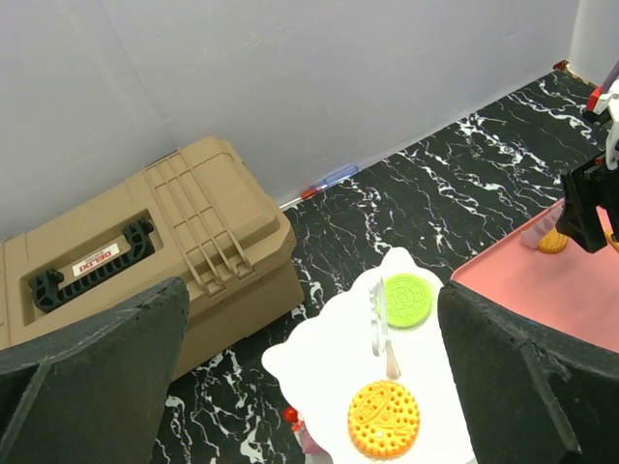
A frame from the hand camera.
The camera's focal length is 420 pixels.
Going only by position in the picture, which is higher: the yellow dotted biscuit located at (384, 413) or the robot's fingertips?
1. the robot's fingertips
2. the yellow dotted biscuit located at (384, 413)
1
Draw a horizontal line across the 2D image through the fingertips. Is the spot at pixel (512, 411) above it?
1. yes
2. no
2
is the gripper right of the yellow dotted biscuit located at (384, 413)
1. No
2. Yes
1
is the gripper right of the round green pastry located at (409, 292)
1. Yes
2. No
2
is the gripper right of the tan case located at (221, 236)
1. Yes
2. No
1
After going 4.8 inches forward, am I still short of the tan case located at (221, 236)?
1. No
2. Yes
2
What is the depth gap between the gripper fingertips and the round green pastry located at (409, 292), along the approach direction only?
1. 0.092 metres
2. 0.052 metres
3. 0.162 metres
1
